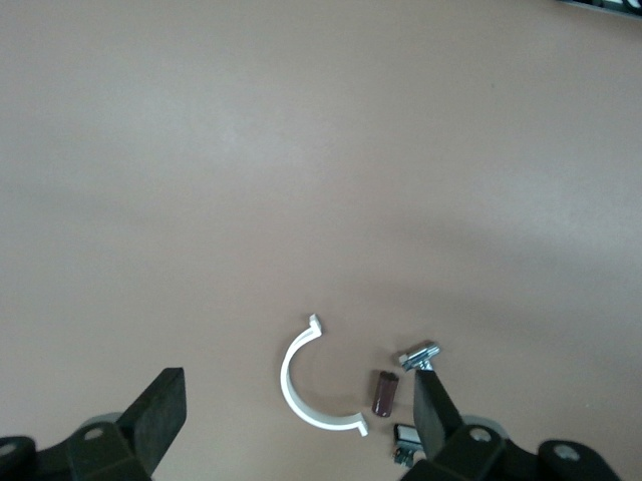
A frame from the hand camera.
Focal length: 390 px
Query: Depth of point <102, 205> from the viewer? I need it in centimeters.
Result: 58.0 centimetres
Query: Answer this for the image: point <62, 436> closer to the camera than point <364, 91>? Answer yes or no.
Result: no
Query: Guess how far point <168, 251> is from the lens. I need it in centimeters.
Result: 58.4 centimetres
